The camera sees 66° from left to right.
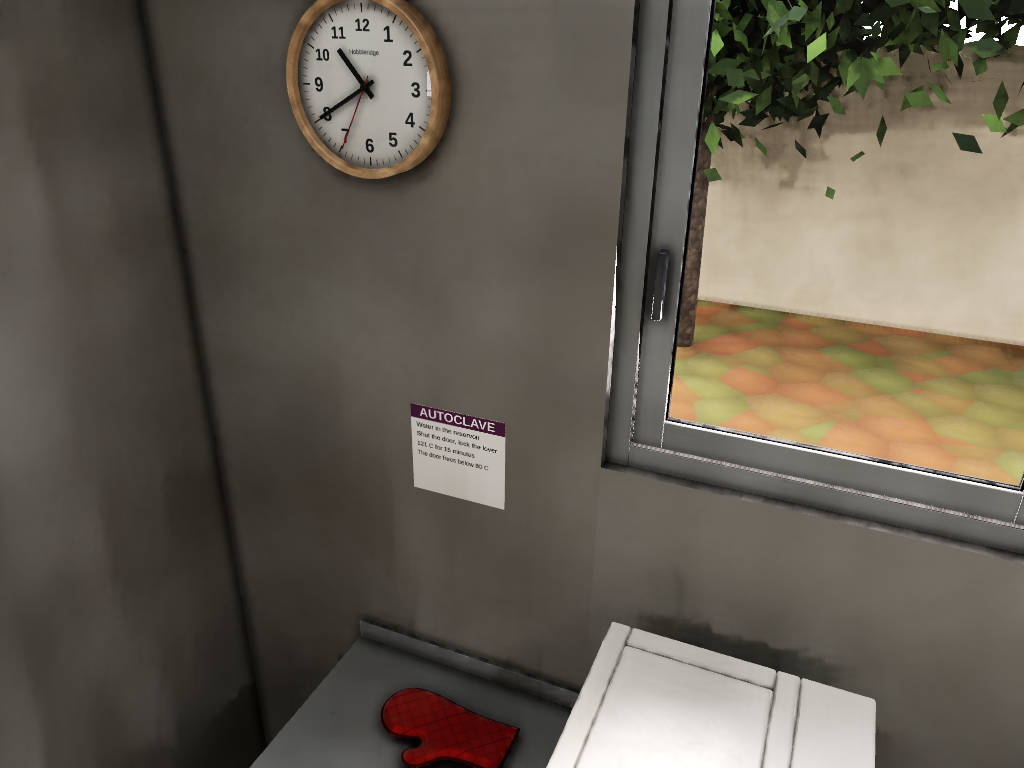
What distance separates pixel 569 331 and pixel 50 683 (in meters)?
1.244

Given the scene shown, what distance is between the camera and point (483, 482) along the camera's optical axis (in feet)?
5.249

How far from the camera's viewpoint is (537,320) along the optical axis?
1406 mm

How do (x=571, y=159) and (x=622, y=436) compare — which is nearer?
(x=571, y=159)

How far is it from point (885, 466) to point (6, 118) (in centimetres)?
154.7

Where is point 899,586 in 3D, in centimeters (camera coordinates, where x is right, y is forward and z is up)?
(65.5, 133.1, -34.2)

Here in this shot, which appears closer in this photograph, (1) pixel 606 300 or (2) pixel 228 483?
(1) pixel 606 300

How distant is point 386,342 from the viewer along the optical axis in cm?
155.9

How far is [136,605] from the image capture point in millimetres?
1742

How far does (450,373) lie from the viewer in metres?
1.527

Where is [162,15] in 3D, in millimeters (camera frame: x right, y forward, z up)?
(-651, 1467, 687)

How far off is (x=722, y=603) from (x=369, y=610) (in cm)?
85.8

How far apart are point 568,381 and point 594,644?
1.969ft

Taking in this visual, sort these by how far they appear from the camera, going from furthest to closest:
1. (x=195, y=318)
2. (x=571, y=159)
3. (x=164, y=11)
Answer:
(x=195, y=318)
(x=164, y=11)
(x=571, y=159)

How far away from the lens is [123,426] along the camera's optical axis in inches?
63.73

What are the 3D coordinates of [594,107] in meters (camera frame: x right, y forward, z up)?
(0.128, 1.220, 0.428)

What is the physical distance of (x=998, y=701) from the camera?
1.342 m

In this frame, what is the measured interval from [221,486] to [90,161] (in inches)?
32.43

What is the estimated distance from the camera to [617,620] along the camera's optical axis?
1604mm

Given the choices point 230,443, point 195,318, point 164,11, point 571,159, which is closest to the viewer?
point 571,159

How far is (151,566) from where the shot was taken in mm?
1763

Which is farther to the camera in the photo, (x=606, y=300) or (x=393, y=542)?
(x=393, y=542)

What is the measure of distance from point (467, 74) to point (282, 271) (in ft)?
1.879
